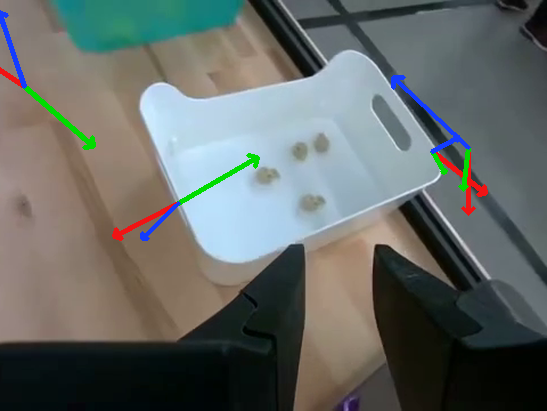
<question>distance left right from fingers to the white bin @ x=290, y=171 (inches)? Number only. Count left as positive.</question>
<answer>+1.2</answer>
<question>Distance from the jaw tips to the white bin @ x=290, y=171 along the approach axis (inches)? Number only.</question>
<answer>8.9</answer>
